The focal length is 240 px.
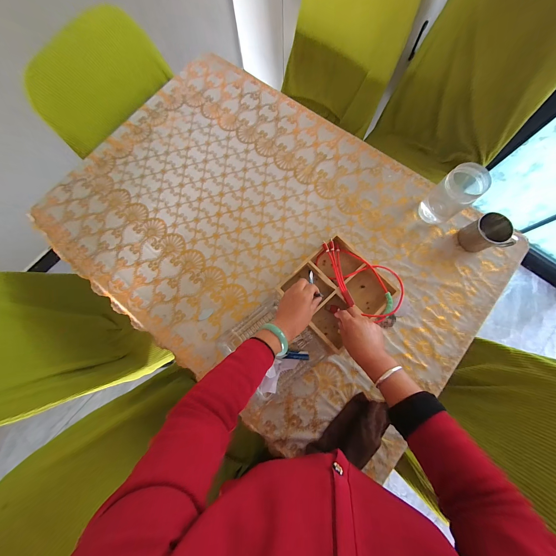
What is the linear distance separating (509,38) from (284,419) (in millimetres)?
1155

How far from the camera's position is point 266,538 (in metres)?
0.183

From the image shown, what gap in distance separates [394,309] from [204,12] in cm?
172.5

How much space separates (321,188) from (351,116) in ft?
1.708

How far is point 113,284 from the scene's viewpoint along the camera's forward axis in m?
0.606

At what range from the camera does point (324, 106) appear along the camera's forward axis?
41.14 inches

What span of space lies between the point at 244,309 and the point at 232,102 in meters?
0.634

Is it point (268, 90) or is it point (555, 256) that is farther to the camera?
point (555, 256)

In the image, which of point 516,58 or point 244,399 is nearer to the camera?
point 244,399

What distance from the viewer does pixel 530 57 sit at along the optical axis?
654 mm

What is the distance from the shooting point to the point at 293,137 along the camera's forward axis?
686 mm

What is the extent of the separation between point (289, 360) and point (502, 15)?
3.462 feet

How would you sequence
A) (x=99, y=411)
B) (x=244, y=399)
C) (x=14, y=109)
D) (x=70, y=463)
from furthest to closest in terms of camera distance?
(x=14, y=109) > (x=99, y=411) > (x=70, y=463) > (x=244, y=399)

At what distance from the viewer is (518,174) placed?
1050mm

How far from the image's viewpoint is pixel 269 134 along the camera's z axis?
694 mm

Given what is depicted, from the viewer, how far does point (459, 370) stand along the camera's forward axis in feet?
2.127

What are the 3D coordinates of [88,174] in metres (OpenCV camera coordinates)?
(-0.557, -0.304, 0.700)

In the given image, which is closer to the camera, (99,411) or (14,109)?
(99,411)

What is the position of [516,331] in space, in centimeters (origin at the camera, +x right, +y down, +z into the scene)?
(130.1, 29.2, 129.7)

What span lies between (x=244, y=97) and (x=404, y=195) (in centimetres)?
56.2

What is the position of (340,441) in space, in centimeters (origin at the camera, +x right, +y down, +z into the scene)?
(12.6, 33.1, 48.2)

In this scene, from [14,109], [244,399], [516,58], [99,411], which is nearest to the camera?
[244,399]

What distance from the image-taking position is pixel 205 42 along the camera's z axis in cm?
131.0
